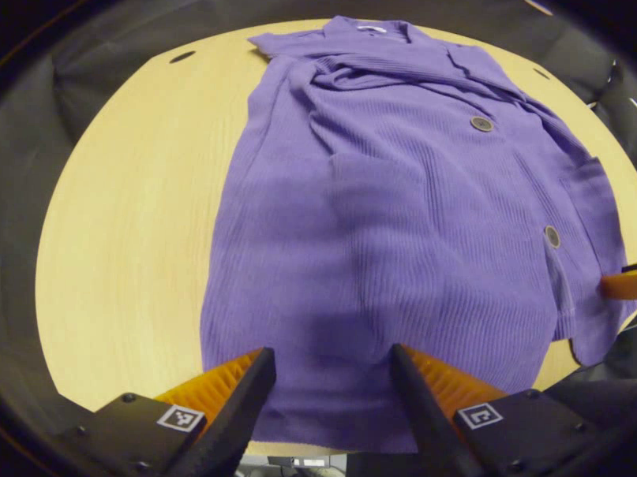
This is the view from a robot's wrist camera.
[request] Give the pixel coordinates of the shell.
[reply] no shell in view
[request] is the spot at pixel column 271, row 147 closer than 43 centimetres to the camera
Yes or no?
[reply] yes
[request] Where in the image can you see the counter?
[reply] column 133, row 225
